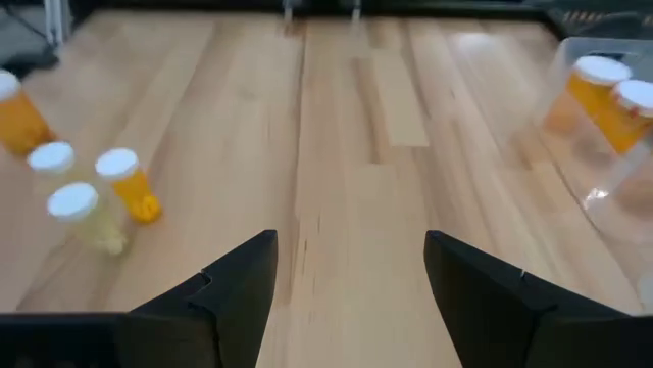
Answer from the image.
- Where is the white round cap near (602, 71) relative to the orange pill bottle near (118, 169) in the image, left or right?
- Right
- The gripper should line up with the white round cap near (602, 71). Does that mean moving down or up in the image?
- Up
